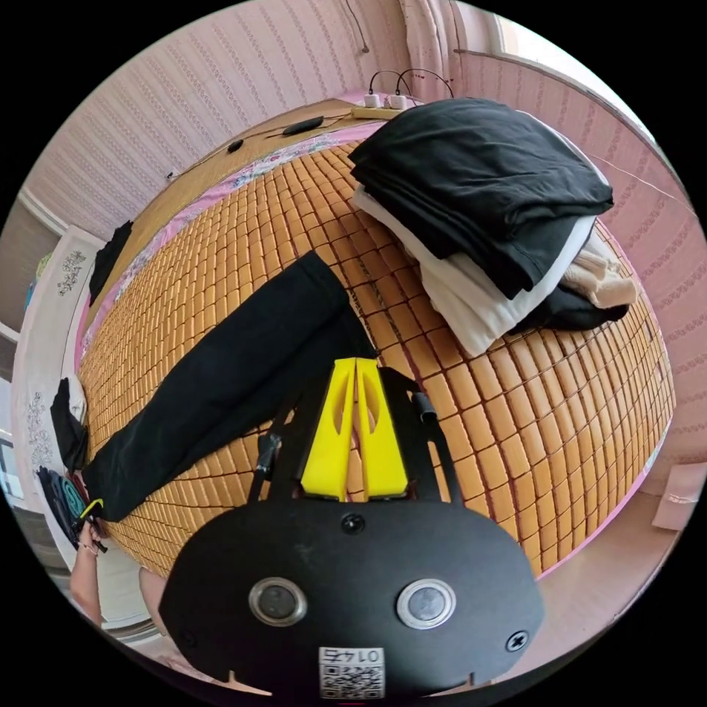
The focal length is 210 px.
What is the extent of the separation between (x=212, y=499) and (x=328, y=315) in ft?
0.95

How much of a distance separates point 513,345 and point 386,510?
0.21 meters

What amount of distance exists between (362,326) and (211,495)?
29.9 cm

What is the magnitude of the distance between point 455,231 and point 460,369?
4.81 inches

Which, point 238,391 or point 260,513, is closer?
point 260,513

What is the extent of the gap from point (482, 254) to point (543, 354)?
0.14 metres

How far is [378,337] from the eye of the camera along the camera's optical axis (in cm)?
21.1

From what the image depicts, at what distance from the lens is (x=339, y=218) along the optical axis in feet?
0.89

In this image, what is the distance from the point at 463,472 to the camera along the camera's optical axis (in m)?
0.16

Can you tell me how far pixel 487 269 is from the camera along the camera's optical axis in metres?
0.12

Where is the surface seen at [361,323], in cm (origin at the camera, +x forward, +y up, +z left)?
(21.8, 3.1, -0.8)

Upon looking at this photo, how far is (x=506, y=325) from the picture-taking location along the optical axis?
13.7cm

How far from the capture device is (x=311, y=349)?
0.719ft

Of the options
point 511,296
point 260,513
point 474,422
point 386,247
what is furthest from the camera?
point 386,247

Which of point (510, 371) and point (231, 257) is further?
point (231, 257)

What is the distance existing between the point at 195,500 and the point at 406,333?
37.2cm

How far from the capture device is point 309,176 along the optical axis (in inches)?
13.01

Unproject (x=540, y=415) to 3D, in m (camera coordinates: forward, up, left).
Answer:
(0.153, -0.060, -0.188)

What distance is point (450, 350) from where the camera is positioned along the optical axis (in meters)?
0.19

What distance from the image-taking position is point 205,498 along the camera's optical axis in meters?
0.20

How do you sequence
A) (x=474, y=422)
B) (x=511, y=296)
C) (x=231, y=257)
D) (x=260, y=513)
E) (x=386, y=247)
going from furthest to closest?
(x=231, y=257) > (x=386, y=247) > (x=474, y=422) > (x=511, y=296) > (x=260, y=513)

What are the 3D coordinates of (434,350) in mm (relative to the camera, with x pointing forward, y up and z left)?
(195, 3, -79)

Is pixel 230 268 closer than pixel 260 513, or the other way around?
pixel 260 513
